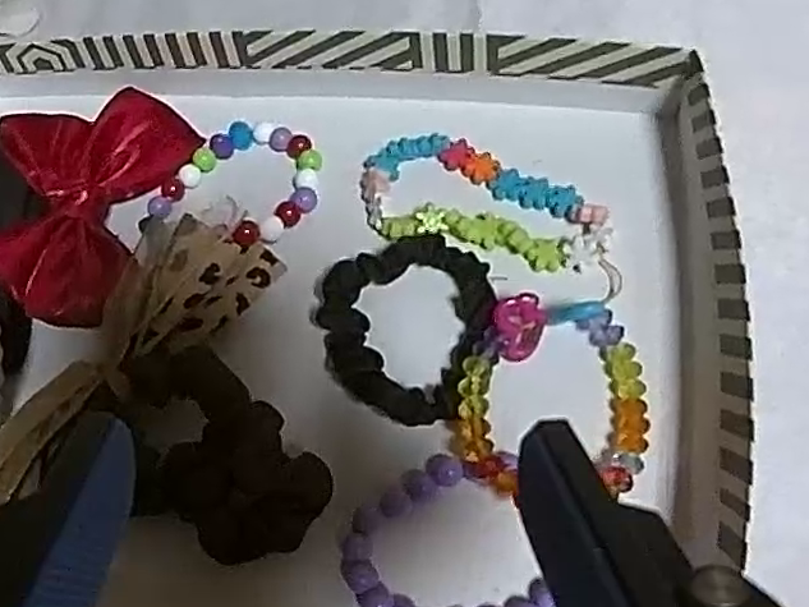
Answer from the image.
Suppose a hand passes sideways just in front of the lens, blocking the red bow earlier than the black scrunchie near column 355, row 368. From which side, left or right, did it enter? left
Were this image turned on its side clockwise, would the red bow be shown above or below the black scrunchie? above
If detections are sorted by top-left-origin y in ascending order, which comes first, the red bow or the black scrunchie? the red bow
Suppose the picture is drawn on a screen starting at its bottom row. Which shows up first, the black scrunchie or the red bow? the black scrunchie
